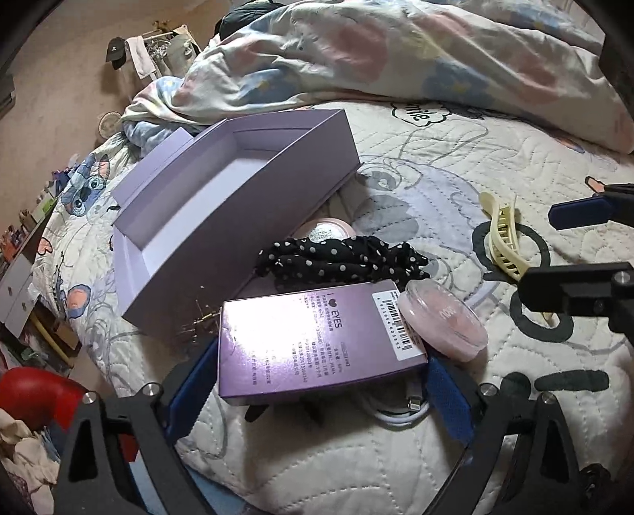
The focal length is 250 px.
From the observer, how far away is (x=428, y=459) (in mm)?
73

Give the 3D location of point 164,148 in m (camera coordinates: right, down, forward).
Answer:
(-0.339, -0.248, 0.438)

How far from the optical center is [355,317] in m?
0.109

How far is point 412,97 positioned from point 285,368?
0.423 m

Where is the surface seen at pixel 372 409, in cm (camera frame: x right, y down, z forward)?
(2.6, 7.2, 9.9)

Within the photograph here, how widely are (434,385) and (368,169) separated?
7.86 inches

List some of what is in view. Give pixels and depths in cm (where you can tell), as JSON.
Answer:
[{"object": "crumpled duvet", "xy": [399, 49]}, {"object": "black dotted scrunchie", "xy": [343, 260], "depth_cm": 12.9}, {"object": "pink blush compact", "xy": [443, 324], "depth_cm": 9.0}, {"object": "purple carton", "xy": [319, 338], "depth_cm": 10.2}, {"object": "small pink jar", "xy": [327, 232]}, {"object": "open lilac box", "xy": [238, 214], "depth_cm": 14.8}]

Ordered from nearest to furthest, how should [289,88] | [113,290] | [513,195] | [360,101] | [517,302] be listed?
[517,302], [513,195], [113,290], [360,101], [289,88]

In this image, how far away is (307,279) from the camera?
0.419 ft

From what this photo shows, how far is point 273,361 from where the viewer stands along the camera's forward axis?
9.4cm

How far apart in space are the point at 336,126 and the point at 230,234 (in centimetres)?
11.7

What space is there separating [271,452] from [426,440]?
77 mm

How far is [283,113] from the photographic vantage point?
22.7 cm

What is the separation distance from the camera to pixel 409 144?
9.68 inches

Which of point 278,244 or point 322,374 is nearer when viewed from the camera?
point 322,374

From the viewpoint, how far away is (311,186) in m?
0.183

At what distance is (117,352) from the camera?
15.4cm

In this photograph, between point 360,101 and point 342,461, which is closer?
point 342,461
